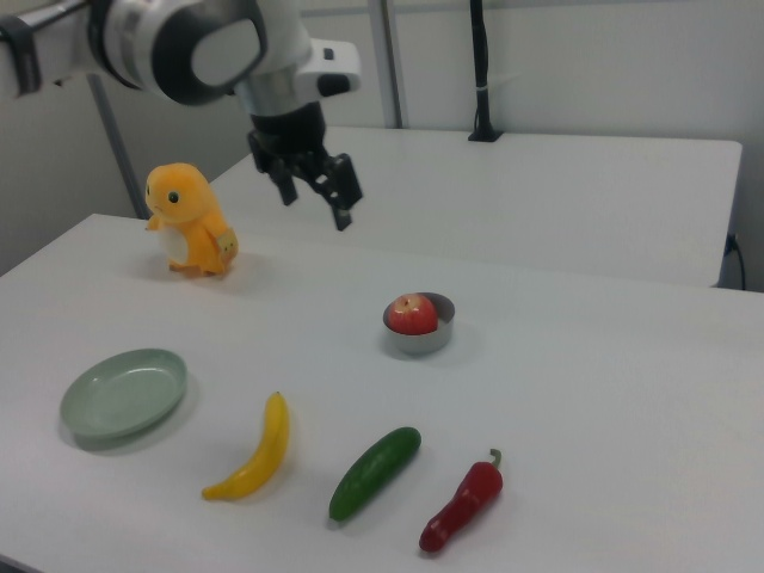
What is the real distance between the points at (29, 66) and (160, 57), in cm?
12.1
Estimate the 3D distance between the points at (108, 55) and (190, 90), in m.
0.088
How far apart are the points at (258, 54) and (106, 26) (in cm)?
13.1
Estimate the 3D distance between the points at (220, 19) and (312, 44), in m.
0.144
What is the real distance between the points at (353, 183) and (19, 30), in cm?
34.6
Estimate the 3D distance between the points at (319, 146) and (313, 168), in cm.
2.7
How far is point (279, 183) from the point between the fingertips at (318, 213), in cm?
5.8
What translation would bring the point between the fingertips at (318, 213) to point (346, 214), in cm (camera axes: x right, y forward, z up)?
3.7, -4.8, -0.6
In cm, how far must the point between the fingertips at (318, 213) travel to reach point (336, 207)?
6.9
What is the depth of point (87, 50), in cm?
65.6
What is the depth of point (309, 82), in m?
0.712
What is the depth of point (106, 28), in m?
0.628
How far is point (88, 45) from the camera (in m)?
0.652
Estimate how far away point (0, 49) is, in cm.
59.4
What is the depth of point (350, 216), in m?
0.837
